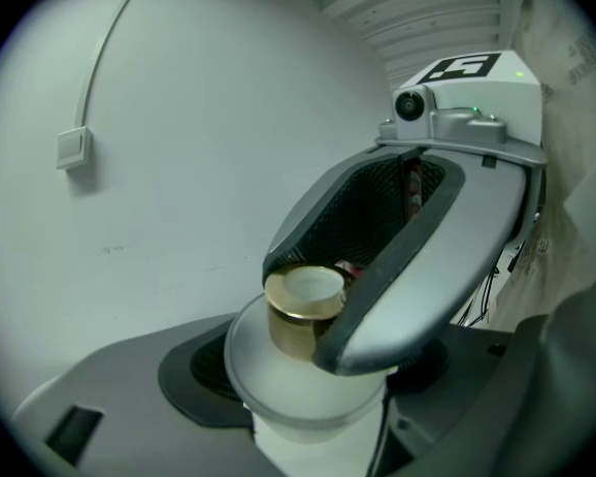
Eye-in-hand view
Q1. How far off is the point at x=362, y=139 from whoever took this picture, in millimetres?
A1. around 831 millimetres

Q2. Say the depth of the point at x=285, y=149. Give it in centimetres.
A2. around 52.8 centimetres

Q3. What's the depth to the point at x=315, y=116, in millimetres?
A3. around 576 millimetres

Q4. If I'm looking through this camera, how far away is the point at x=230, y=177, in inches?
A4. around 17.1 inches

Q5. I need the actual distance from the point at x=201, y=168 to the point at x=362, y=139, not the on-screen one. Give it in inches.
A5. around 35.9 inches

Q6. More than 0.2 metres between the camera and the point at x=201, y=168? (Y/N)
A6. Y

